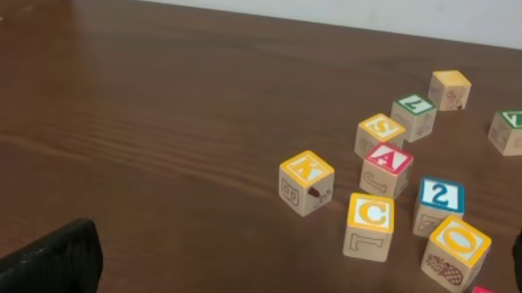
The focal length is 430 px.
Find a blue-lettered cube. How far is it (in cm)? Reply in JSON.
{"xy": [440, 199], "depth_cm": 29.2}
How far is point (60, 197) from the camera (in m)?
0.318
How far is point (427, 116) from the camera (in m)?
0.390
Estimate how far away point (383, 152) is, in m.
0.333
